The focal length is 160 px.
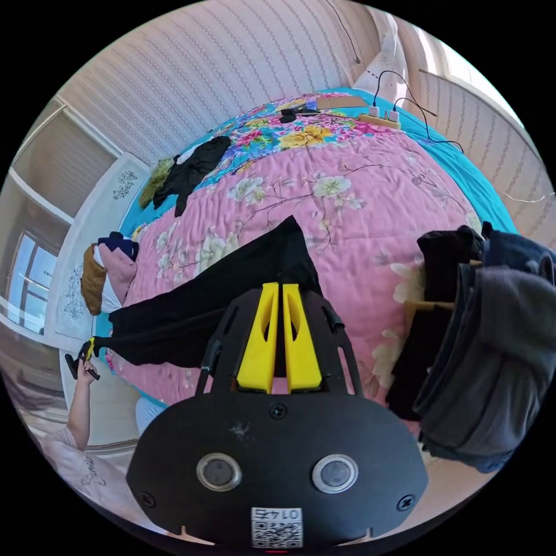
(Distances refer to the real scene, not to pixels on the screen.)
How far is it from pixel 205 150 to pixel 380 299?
1.266 metres

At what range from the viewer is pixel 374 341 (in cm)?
28.8

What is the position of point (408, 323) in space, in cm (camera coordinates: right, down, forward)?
(26.2, 8.0, 26.6)

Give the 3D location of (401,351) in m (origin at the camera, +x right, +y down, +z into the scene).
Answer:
(0.246, 0.136, 0.261)

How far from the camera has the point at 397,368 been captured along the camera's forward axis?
0.250 meters

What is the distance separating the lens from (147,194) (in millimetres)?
1073

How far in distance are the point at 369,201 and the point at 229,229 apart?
448 mm

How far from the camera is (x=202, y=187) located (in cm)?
71.1

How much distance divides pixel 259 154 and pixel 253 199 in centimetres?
34.6

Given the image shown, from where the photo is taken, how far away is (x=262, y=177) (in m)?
0.544

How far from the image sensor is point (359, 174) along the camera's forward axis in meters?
0.408

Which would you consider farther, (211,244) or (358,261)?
(211,244)

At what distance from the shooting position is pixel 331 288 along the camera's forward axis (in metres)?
0.347

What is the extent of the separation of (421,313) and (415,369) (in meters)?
0.102

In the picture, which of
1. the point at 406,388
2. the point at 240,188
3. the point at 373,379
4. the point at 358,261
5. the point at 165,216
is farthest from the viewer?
the point at 165,216

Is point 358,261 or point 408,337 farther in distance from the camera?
point 358,261

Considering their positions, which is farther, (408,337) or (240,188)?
(240,188)

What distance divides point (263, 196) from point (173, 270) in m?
0.475

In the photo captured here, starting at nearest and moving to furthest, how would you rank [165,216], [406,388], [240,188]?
[406,388], [240,188], [165,216]

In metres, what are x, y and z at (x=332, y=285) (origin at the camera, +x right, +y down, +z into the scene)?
(0.114, 0.003, 0.349)

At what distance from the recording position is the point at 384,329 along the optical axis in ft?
0.940

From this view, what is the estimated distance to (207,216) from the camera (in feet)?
1.956

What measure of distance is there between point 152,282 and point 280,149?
869 mm
